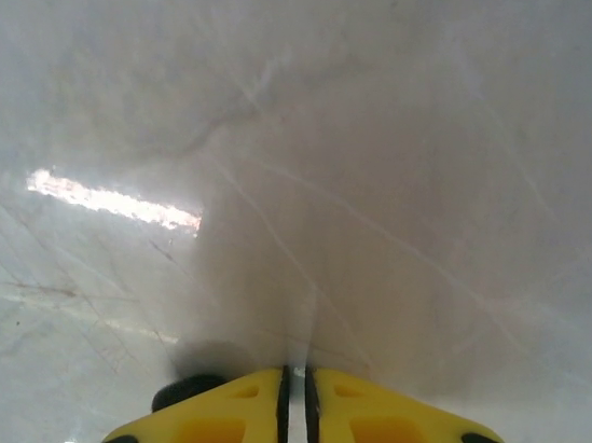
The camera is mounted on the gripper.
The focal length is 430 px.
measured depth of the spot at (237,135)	65 millimetres
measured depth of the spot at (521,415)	92 millimetres
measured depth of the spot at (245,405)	71 millimetres
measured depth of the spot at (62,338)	89 millimetres
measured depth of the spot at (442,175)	66 millimetres
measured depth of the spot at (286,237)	73 millimetres
